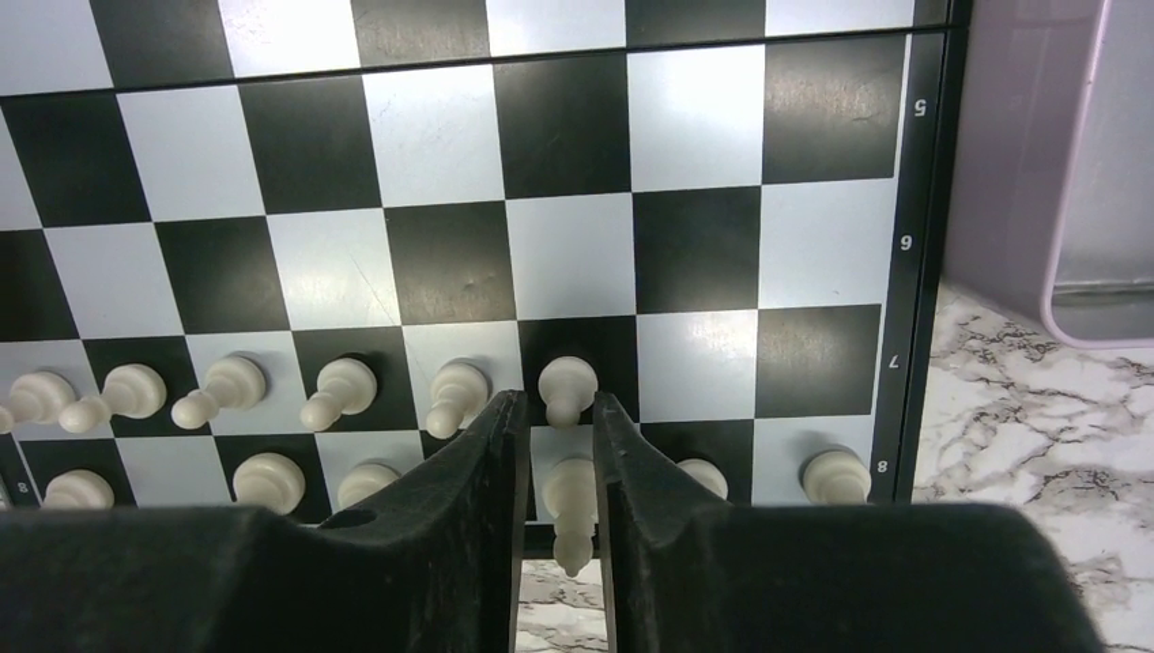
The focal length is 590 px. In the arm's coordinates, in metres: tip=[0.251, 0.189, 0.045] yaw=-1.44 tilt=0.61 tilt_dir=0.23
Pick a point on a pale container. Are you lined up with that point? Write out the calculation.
Pale container: pixel (1048, 163)
Going straight down, the gripper lands at: (561, 399)
Offset right in the picture ≈ 0.096 m
Offset up in the picture ≈ 0.058 m
Picture right, in the arm's axes = (cos(yaw), sin(yaw)) = (cos(-1.44), sin(-1.44)) = (0.130, -0.991)
Picture up, in the arm's axes = (-sin(yaw), cos(yaw)) = (0.991, 0.130)
Move = offset right × picture right + offset up × picture up = 0.096 × (0.130, -0.991) + 0.058 × (0.991, 0.130) = (0.070, -0.088) m
New position = tip + move = (0.251, 0.189) + (0.070, -0.088) = (0.321, 0.101) m
Length of the move = √(0.070² + (-0.088)²) = 0.112 m
Lined up (within 0.02 m)? 0.112 ≥ 0.02, so no
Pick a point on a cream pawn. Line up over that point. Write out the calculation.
Cream pawn: pixel (568, 388)
Going straight down, the gripper lands at: (561, 399)
Offset right in the picture ≈ 0.001 m
Offset up in the picture ≈ 0.002 m
Picture right, in the arm's axes = (cos(yaw), sin(yaw)) = (cos(-1.44), sin(-1.44)) = (0.130, -0.991)
Picture up, in the arm's axes = (-sin(yaw), cos(yaw)) = (0.991, 0.130)
Move = offset right × picture right + offset up × picture up = 0.001 × (0.130, -0.991) + 0.002 × (0.991, 0.130) = (0.002, -0.001) m
New position = tip + move = (0.251, 0.189) + (0.002, -0.001) = (0.253, 0.188) m
Length of the move = √(0.002² + (-0.001)²) = 0.002 m
Lined up before the move (within 0.02 m)? 0.002 < 0.02, so yes
